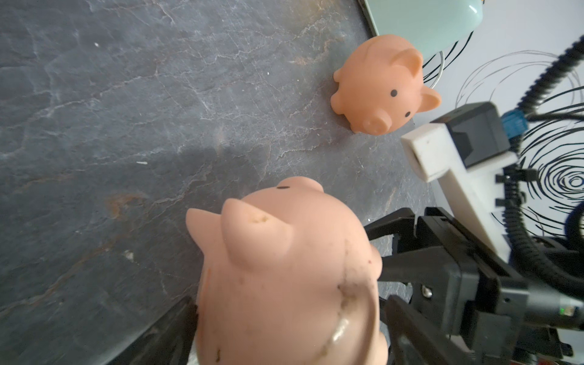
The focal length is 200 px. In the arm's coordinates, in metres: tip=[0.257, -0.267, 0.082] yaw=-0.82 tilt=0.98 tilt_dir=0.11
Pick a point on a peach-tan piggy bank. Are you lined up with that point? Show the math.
Peach-tan piggy bank: pixel (382, 94)
Going straight down, the gripper lands at: (290, 300)
Offset right in the picture ≈ 0.142 m
Offset up in the picture ≈ 0.175 m
Picture right, in the arm's axes = (cos(yaw), sin(yaw)) = (cos(-0.82), sin(-0.82)) = (0.682, -0.731)
Picture up, in the arm's axes = (-sin(yaw), cos(yaw)) = (0.731, 0.682)
Move = offset right × picture right + offset up × picture up = 0.142 × (0.682, -0.731) + 0.175 × (0.731, 0.682) = (0.225, 0.016) m
Target = tip + move = (0.257, -0.267) + (0.225, 0.016) = (0.482, -0.251) m
Distance to move = √(0.225² + 0.016²) = 0.226 m
Lined up (within 0.02 m)? 0.226 ≥ 0.02, so no
